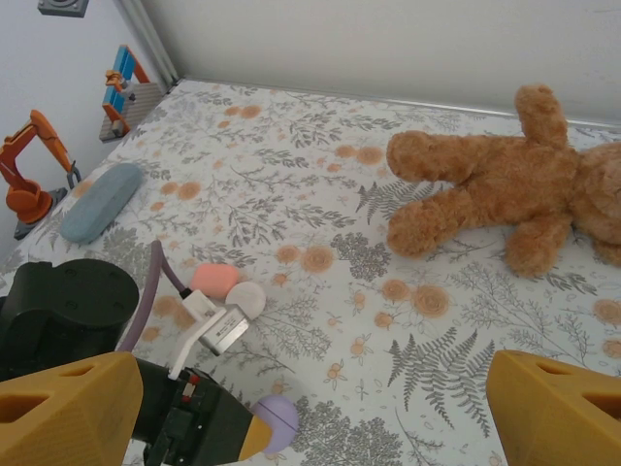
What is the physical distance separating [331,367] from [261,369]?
3.07 inches

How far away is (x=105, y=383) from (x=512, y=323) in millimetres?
411

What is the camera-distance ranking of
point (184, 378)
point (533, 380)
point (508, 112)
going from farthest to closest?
point (508, 112)
point (184, 378)
point (533, 380)

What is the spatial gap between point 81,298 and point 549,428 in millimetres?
253

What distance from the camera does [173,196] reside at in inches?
24.39

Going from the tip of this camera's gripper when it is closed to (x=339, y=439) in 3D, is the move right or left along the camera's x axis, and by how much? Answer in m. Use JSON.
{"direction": "right", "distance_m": 0.026}

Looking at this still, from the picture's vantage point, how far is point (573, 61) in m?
0.532

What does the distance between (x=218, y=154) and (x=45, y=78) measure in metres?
0.342

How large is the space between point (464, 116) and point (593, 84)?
176 millimetres

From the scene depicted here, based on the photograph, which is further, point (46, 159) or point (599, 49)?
point (46, 159)

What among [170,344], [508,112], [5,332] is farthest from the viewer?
[508,112]

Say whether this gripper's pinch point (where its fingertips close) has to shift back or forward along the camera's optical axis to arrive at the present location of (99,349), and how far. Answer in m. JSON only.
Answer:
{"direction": "forward", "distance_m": 0.149}

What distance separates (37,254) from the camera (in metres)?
0.603

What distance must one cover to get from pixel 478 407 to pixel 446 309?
0.102 meters

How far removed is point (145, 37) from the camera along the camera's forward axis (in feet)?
2.629

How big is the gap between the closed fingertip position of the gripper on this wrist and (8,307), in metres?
0.221

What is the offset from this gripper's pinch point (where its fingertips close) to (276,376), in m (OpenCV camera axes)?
(-0.039, 0.122, 0.321)

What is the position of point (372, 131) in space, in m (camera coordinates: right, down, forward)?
(0.098, -0.162, 0.616)

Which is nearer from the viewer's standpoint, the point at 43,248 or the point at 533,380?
the point at 533,380

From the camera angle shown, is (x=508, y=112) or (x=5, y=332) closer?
(x=5, y=332)

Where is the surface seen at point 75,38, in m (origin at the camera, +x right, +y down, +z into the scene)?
(-0.436, -0.357, 0.698)

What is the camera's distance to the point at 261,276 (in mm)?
495

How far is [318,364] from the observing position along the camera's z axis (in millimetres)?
413

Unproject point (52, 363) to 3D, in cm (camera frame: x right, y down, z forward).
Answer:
(-16.5, 8.4, 24.1)

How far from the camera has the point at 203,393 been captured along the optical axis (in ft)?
0.974

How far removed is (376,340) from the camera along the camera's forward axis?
416 millimetres

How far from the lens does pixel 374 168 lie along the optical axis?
0.567 meters
